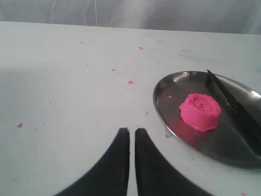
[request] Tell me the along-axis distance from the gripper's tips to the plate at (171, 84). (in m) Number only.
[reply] 0.321
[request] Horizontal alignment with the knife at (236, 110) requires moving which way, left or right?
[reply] right
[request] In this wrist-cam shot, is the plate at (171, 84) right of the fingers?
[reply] yes
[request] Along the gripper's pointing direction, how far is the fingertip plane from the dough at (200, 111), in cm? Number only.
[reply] 20.6
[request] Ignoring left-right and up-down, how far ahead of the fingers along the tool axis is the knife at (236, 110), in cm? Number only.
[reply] 25.5
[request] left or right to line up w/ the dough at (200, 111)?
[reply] right
